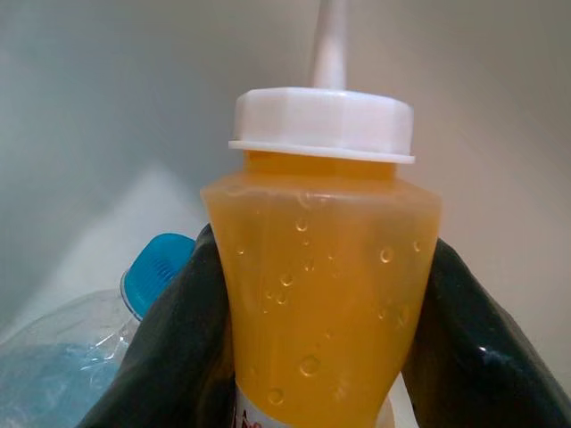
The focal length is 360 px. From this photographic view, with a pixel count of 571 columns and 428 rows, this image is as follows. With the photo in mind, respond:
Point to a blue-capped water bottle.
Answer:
(81, 358)

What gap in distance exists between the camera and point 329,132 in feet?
0.20

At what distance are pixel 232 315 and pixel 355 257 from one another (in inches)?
0.93

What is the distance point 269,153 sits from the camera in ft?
0.20

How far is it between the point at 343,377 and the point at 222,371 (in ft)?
0.07

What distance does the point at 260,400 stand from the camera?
62mm

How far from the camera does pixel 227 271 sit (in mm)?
62

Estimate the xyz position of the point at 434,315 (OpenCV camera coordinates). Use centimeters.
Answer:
(2.5, 1.8, 6.1)

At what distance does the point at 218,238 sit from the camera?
2.51 inches

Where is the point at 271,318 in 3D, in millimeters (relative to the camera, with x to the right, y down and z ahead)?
(-2, 18, 59)

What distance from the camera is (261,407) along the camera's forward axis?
62 mm

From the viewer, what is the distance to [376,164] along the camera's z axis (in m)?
0.06

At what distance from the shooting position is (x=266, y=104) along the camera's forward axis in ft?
0.21
